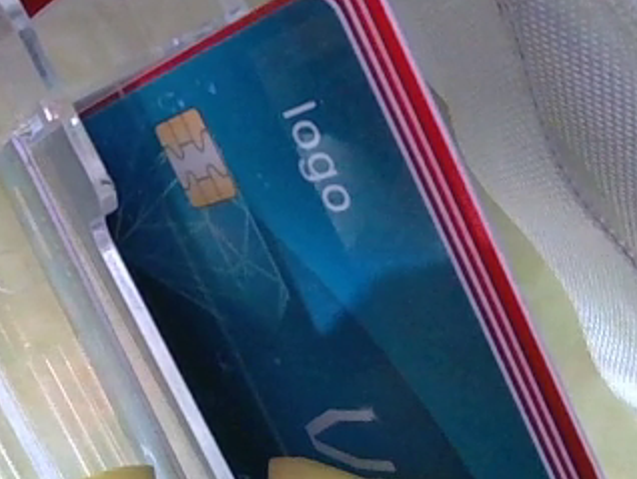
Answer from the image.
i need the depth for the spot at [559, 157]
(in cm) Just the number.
15.3

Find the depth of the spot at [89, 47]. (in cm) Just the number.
17.0

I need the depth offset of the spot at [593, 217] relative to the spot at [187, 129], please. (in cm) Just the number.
6.9

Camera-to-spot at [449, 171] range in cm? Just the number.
7.6

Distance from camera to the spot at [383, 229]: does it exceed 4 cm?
yes

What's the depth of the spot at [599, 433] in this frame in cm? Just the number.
21.6

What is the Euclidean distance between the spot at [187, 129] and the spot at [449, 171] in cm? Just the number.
3.1

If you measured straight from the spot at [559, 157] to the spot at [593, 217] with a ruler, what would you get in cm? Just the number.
1.4

